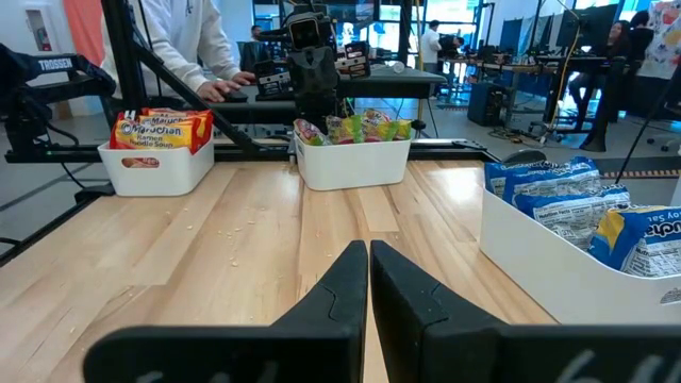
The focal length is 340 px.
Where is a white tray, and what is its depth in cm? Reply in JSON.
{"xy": [353, 165], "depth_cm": 58.6}
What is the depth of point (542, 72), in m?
3.812
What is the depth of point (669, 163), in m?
3.559
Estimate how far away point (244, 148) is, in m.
0.741
